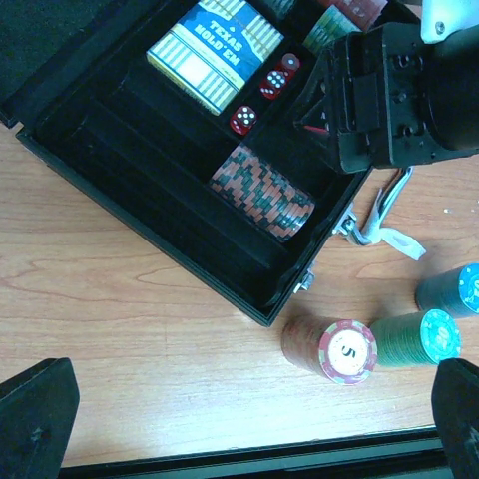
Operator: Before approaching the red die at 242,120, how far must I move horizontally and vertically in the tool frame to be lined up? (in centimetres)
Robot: It's 0.9 cm to the left and 3.1 cm up in the gripper's frame.
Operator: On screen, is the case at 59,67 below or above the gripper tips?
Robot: The case at 59,67 appears above the gripper tips in the photo.
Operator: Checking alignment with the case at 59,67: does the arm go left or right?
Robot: Left, no doubt.
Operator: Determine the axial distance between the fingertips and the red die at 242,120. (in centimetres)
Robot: Around 23.4 cm to go.
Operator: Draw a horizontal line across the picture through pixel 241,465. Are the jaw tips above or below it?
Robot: The jaw tips appear above pixel 241,465 in the picture.
